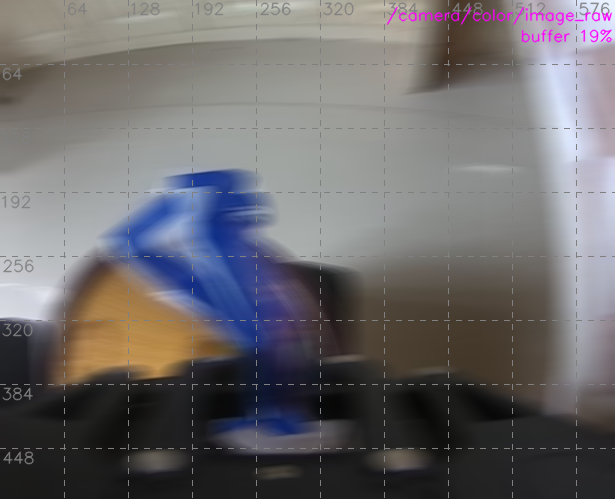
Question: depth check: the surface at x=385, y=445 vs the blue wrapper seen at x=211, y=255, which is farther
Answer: the blue wrapper seen at x=211, y=255

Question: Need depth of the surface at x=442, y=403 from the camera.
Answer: 7.4 cm

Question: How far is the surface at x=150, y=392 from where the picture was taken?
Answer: 8.4 cm

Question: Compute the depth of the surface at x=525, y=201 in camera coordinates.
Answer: 79.7 cm

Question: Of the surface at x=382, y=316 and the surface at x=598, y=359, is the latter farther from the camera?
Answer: no

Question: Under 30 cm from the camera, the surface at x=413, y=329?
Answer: no

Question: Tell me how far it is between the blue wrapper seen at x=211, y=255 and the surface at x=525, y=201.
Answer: 85.3 cm

